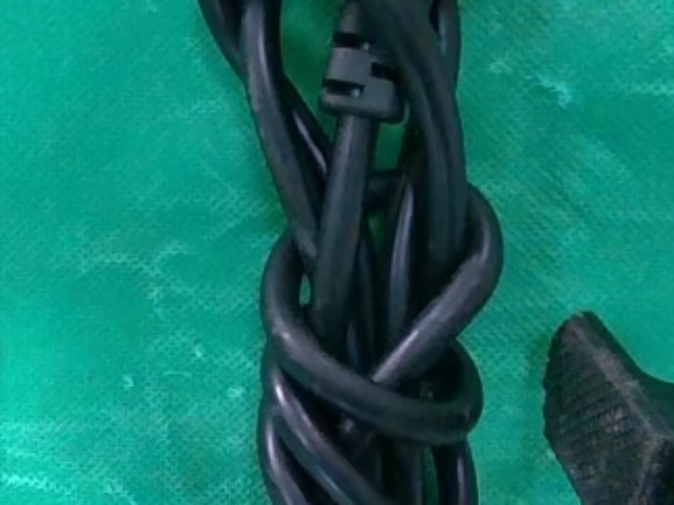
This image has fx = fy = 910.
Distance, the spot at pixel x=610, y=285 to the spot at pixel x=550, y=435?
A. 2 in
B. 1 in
B.
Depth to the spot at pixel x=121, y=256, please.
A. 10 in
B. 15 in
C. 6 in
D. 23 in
C.
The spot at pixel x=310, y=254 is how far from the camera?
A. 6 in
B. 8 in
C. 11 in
A.
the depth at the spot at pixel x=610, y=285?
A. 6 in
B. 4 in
A.
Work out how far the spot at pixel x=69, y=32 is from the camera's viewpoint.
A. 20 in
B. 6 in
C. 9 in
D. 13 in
B.
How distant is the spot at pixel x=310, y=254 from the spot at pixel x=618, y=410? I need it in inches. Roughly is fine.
2 in
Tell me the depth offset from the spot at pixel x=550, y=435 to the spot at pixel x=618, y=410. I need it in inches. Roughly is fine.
-1 in
